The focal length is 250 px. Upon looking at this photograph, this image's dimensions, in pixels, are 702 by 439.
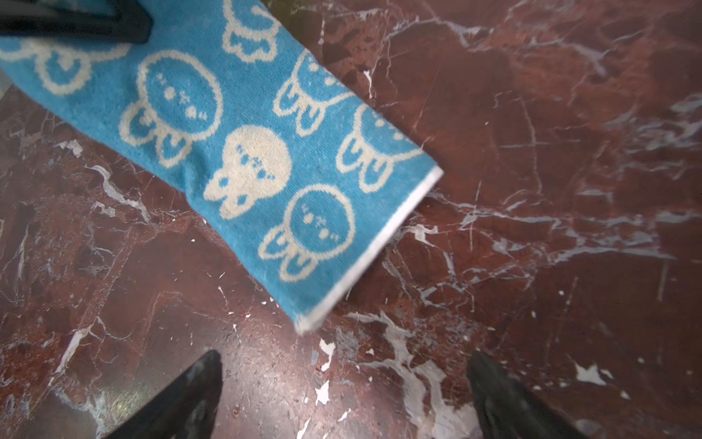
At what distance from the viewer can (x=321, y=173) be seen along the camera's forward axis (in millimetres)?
165

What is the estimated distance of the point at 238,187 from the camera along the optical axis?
171 millimetres

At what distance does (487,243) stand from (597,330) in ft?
0.209

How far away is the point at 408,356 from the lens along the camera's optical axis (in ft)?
0.482

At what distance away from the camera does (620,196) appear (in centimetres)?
14.1

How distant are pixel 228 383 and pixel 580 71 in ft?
1.011

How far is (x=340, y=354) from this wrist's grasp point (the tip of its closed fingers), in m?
0.068

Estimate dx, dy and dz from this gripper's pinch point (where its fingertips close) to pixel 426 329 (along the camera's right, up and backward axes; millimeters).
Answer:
(52, -10, -54)

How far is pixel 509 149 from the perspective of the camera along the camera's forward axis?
163 millimetres

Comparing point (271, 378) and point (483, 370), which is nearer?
point (483, 370)

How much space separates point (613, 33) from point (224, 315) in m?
0.325

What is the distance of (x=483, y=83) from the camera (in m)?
0.180

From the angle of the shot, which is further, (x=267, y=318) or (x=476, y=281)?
(x=267, y=318)

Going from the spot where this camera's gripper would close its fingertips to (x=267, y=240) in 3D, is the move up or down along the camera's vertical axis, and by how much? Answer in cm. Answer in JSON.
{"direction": "up", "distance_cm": 3.9}

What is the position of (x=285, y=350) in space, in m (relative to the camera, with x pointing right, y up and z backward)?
(-0.038, -0.081, -0.165)

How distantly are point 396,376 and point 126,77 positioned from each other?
0.755 feet

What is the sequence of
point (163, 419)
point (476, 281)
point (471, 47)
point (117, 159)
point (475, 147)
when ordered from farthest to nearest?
point (117, 159) > point (471, 47) > point (475, 147) > point (476, 281) > point (163, 419)

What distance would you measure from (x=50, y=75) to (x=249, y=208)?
0.119 meters

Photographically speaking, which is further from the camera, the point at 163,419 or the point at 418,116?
the point at 418,116

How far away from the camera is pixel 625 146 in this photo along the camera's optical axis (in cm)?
14.7

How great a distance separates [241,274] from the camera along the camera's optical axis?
0.188 m

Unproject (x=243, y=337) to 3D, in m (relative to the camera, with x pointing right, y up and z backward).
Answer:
(-0.069, -0.077, -0.175)

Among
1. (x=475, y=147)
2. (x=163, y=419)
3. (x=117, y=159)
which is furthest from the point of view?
(x=117, y=159)

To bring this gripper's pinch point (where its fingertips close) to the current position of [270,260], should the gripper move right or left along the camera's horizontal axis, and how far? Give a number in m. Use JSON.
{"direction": "left", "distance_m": 0.044}

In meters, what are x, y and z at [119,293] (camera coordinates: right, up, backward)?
(-0.191, -0.058, -0.213)

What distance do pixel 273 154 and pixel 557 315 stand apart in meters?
0.191

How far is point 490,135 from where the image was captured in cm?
16.9
